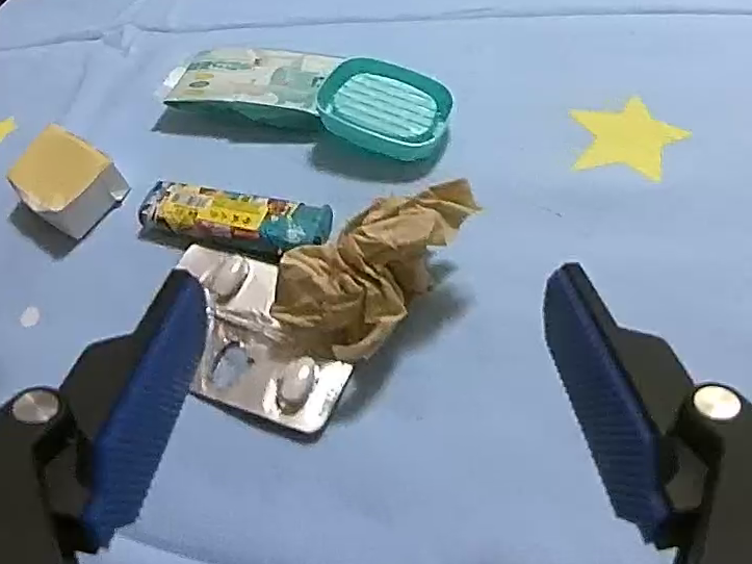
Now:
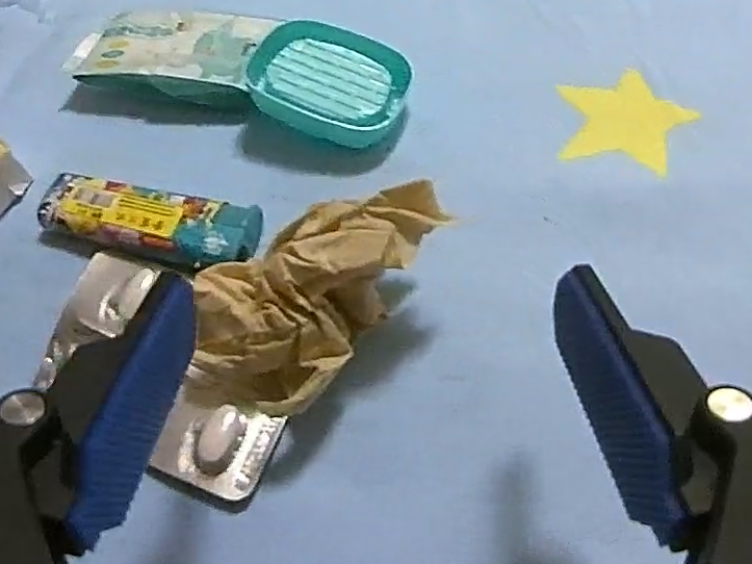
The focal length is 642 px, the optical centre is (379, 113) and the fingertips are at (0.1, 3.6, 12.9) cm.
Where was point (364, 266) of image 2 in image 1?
[416, 242]
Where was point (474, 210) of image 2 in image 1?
[501, 206]
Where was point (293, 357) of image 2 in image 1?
[361, 315]
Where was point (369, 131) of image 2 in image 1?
[419, 147]
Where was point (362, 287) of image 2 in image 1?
[414, 263]
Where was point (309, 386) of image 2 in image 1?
[374, 336]
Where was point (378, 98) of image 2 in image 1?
[425, 121]
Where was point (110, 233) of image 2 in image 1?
[205, 228]
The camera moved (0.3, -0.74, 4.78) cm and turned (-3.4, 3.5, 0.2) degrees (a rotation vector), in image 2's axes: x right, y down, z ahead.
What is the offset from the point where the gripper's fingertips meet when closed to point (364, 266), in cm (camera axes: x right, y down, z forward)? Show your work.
Same point in image 1: (416, 242)
Lens distortion: small
Corrected for the turn = (416, 242) rotated by (3.4, -3.5, -0.2) degrees = (377, 203)
Disparity in y = 203 - 266 = -63 px
Pixels from centre = 203 - 113 = 90 px
Depth = (focal length * move down - pixels from centre * move ahead) / disparity = (642 * (-0.74) - 90 * 4.78) / (-63) = (-475.08 - 430.2) / (-63) = -905.28 / (-63) = 14.4 cm
Right of the camera = (x - centre x) * depth / focal length = (364 - 379) * 14.4 / 642 = -0.3 cm
Down from the camera = (y - centre y) * depth / focal length = (266 - 113) * 14.4 / 642 = 3.4 cm
From the fingertips = (right, down, depth) - fingertips = (-0.3, 3.4, 14.4) - (0.1, 3.6, 12.9) = (-0.4, -0.2, 1.5) cm
Between the fingers? maybe
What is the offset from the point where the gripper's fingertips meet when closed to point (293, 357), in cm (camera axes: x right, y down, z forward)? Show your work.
Same point in image 1: (361, 315)
Lens distortion: small
Corrected for the turn = (361, 315) rotated by (3.4, -3.5, -0.2) degrees = (323, 275)
Disparity in y = 275 - 357 = -82 px
Pixels from centre = 275 - 113 = 162 px
Depth = (focal length * move down - pixels from centre * move ahead) / disparity = (642 * (-0.74) - 162 * 4.78) / (-82) = (-475.08 - 774.36) / (-82) = -1249.44 / (-82) = 15.2 cm
Right of the camera ~ -2.1 cm
Down from the camera ~ 6.1 cm
From the fingertips = (right, down, depth) - fingertips = (-2.1, 6.1, 15.2) - (0.1, 3.6, 12.9) = (-2.2, 2.5, 2.3) cm
Between the fingers? no
